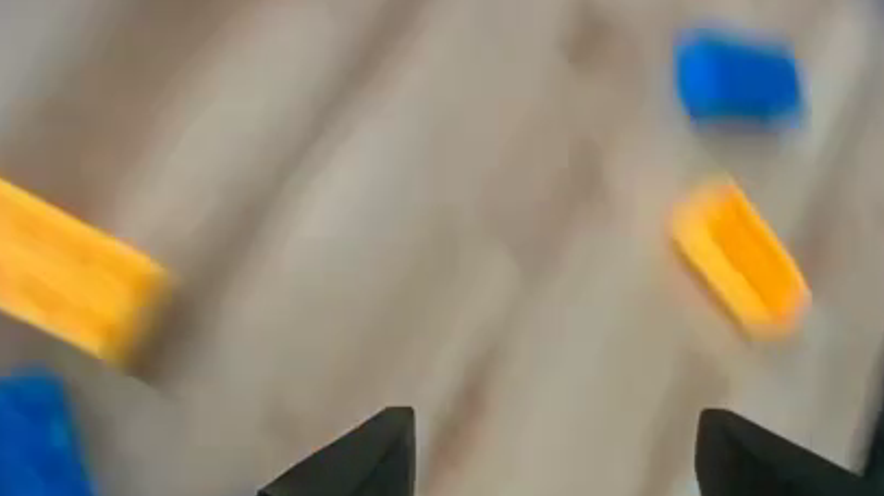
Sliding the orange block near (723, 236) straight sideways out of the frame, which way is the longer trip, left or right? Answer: left
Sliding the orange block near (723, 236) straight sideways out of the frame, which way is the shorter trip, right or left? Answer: right
